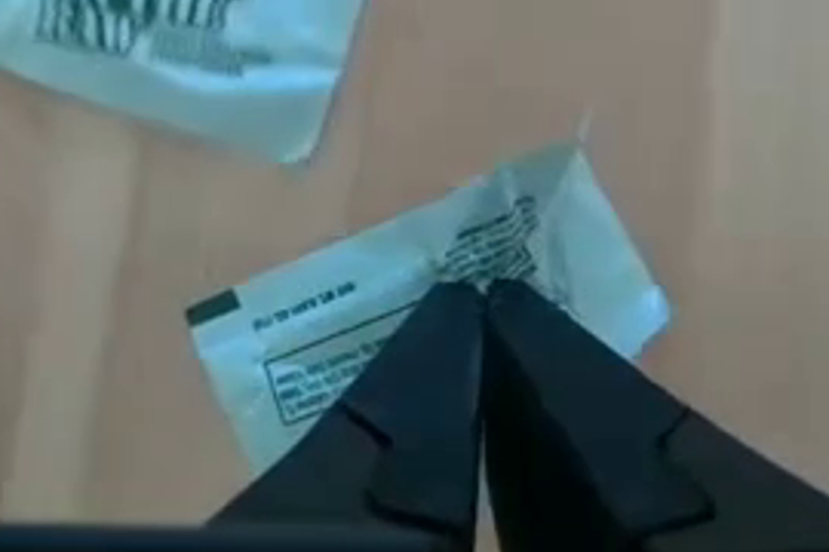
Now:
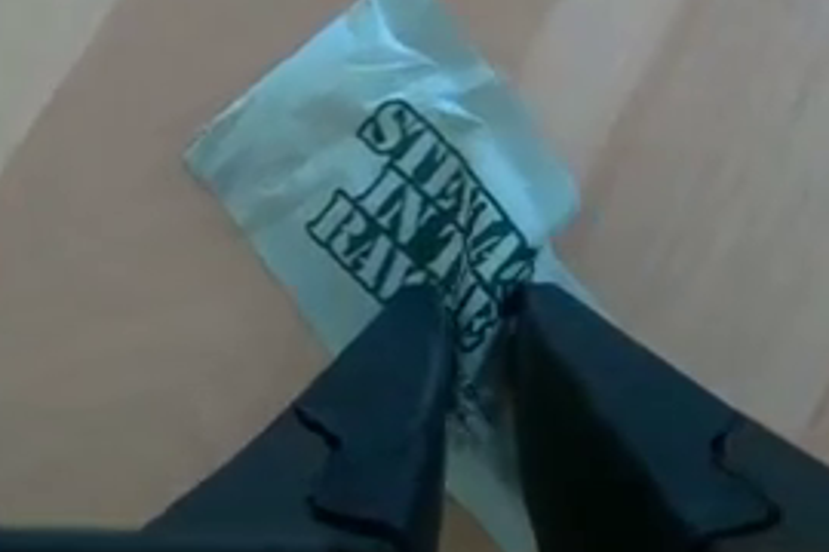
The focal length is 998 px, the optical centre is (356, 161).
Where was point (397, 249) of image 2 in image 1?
[102, 11]
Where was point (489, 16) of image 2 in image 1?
out of view
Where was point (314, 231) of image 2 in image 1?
[43, 34]
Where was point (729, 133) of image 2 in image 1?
out of view
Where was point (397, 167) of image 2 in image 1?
out of view
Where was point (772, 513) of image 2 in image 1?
on the gripper
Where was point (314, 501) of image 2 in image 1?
on the gripper
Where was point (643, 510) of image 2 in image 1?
on the gripper
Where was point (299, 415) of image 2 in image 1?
on the gripper
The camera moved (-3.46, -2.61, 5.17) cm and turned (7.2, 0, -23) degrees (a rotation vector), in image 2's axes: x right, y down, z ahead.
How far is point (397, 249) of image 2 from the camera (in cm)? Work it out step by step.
Same point in image 1: (102, 11)
Lens distortion: small
Corrected for the turn = (102, 11) rotated by (-7.2, 0, 23) degrees = (159, 49)
Shift in x = 159 - 397 = -238 px
Pixels from centre = 159 - 356 = -197 px
Depth = (focal length * move right - pixels from centre * move ahead) / shift = (998 * (-3.46) - (-197) * 5.17) / (-238) = (-3453.08 - (-1018.49)) / (-238) = -2434.59 / (-238) = 10.2 cm
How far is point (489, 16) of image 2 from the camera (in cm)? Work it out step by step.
Same point in image 1: out of view, so can't triangulate
Estimated depth ≈ 10.3 cm
